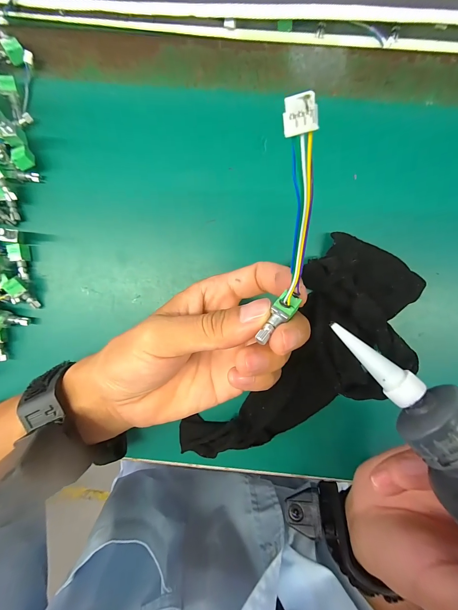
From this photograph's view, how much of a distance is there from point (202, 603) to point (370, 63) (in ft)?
1.361

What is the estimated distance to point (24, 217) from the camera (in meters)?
0.218

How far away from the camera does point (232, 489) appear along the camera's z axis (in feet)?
0.968

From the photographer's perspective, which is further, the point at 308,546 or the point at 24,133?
the point at 308,546

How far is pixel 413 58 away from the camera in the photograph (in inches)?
8.12

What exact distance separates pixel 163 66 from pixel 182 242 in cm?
13.5

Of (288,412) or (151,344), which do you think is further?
(288,412)

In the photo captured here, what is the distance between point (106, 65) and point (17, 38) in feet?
0.220

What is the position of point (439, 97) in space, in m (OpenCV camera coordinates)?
(0.162, -0.160, 0.206)

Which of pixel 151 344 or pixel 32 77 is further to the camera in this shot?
pixel 32 77

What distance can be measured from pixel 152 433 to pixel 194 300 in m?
0.144

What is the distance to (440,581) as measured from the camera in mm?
117

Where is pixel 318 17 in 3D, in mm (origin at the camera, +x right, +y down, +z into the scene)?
(71, -228, 211)

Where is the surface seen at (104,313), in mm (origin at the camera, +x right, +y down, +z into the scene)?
(-105, 7, 225)

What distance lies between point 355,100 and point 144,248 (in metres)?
0.202

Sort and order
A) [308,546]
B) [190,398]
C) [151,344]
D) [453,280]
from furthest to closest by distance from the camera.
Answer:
[453,280] > [308,546] > [190,398] > [151,344]

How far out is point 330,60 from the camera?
205mm

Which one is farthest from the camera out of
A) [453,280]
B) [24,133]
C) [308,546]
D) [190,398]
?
[453,280]

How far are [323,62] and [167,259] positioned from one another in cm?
19.3

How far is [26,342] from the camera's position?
22.8cm

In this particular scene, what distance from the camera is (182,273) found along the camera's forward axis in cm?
21.7

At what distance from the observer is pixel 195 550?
22.7 centimetres

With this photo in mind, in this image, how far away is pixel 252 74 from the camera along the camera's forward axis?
20.6cm
